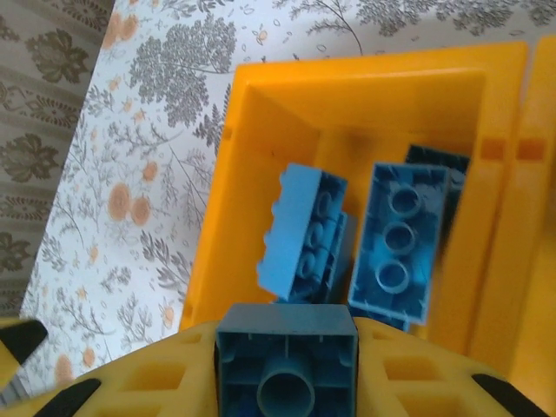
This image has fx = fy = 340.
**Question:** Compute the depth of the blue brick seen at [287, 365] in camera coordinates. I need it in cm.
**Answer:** 7.2 cm

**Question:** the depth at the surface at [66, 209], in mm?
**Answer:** 414 mm

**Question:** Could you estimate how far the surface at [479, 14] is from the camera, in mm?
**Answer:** 181 mm

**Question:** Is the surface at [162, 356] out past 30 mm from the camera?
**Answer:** yes

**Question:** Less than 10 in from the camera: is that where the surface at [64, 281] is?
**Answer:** no

